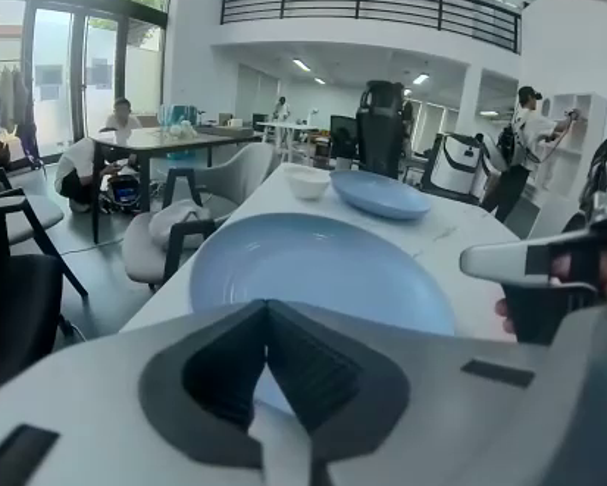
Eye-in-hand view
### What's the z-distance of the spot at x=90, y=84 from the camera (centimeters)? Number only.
179.4

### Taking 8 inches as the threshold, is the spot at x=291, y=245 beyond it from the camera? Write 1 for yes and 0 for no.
1

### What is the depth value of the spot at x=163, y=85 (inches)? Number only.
119.5

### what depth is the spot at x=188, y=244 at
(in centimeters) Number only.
66.1

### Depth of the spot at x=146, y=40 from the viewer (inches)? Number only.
87.5

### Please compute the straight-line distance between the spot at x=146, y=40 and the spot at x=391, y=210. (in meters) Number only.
4.856

